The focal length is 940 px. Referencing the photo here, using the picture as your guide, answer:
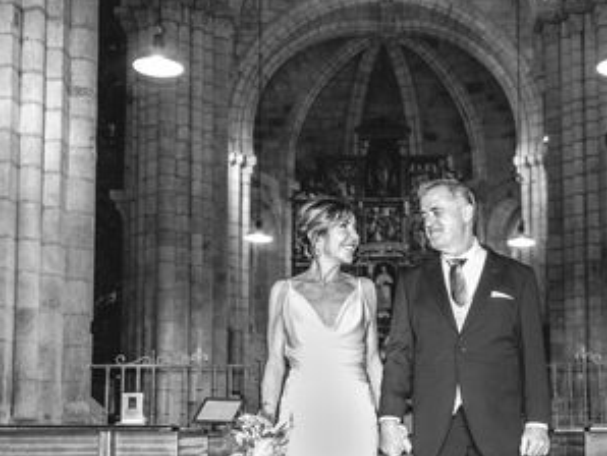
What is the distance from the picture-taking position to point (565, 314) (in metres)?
16.9

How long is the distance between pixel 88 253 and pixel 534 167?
54.0ft

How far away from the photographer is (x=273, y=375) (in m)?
3.64

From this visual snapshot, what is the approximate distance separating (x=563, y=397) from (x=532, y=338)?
45.9 ft

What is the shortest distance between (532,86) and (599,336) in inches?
408

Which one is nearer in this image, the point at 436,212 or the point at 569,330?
the point at 436,212

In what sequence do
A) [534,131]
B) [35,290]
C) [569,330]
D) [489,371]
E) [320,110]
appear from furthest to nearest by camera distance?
[320,110] → [534,131] → [569,330] → [35,290] → [489,371]

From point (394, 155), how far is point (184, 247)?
40.3ft

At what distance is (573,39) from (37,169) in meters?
11.9

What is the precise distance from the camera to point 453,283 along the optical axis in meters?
3.59

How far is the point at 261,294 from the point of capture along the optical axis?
91.3 feet

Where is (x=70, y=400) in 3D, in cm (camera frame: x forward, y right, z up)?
(947, -228, -171)

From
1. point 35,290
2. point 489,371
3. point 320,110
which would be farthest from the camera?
point 320,110

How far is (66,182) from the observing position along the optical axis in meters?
9.83

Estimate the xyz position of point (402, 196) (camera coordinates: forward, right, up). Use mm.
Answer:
(27019, 2833, 884)

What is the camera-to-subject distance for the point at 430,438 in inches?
131

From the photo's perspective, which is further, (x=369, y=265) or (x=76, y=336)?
(x=369, y=265)

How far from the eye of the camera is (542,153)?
78.8 feet

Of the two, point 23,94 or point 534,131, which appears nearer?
point 23,94

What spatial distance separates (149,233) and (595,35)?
29.5ft

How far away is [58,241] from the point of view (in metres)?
9.54

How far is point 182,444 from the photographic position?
3601 millimetres

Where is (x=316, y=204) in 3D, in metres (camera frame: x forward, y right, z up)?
(3.75, 0.06, 0.09)
